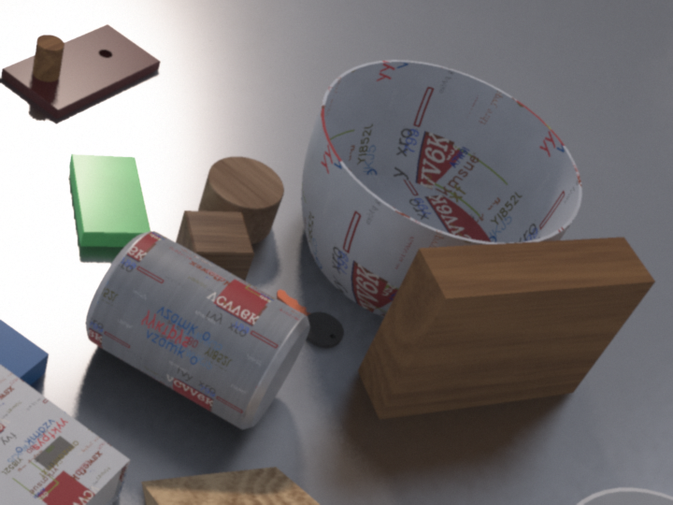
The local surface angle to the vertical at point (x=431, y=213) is 90 degrees.
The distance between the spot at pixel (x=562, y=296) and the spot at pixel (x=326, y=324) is 6.2 inches.
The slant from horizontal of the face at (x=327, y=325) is 0 degrees.
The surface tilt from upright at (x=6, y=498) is 90 degrees.
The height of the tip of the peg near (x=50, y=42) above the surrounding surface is 1.1 inches.
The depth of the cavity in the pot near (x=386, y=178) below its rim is 3.8 inches.
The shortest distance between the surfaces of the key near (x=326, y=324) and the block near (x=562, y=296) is 0.9 inches.
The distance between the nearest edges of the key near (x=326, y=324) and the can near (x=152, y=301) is 1.6 inches.
